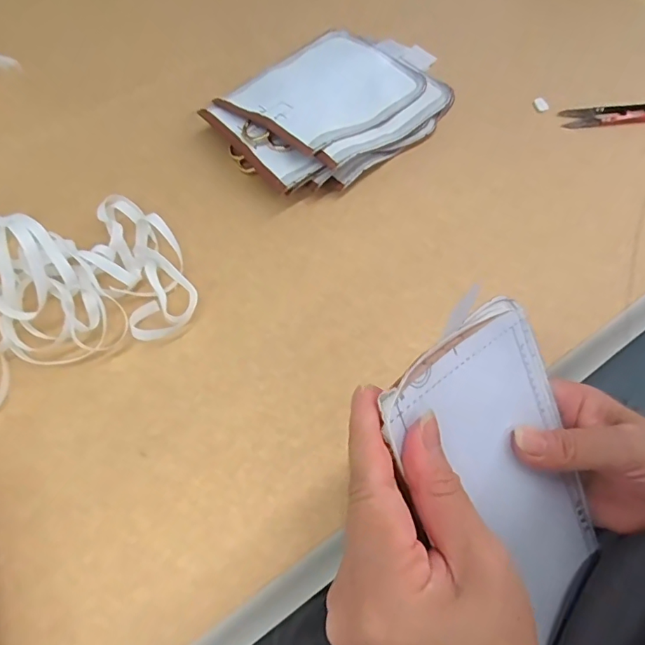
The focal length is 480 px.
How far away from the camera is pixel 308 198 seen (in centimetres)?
43.2

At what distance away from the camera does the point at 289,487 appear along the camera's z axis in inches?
12.98

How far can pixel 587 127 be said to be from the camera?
18.89 inches

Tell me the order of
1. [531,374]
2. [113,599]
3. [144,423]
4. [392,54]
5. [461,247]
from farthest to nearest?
[392,54] → [461,247] → [144,423] → [113,599] → [531,374]

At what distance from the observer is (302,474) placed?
33.4 cm

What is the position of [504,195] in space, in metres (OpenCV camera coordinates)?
(0.169, -0.118, 0.444)

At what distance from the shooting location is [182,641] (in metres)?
0.29

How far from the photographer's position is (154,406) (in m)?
0.35

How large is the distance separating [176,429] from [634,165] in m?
0.48

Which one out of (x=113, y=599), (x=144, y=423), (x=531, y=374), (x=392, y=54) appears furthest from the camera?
(x=392, y=54)

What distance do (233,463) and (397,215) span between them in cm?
25.2

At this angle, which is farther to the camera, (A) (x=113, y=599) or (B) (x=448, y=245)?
(B) (x=448, y=245)

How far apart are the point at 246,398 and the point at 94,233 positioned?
0.20 m

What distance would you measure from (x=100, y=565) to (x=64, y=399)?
0.389 ft

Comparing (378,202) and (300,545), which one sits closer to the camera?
(300,545)

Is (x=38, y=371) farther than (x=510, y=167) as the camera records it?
No

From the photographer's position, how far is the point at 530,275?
409mm

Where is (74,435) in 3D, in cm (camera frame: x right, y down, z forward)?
(-17.7, 8.1, 34.1)

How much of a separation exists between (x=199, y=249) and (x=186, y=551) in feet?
0.77

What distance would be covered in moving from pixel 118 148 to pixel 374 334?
29.6 centimetres

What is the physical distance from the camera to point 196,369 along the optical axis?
36.5 centimetres

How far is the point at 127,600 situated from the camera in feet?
0.97

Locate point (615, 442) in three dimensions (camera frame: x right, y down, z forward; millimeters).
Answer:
(153, 63, 249)
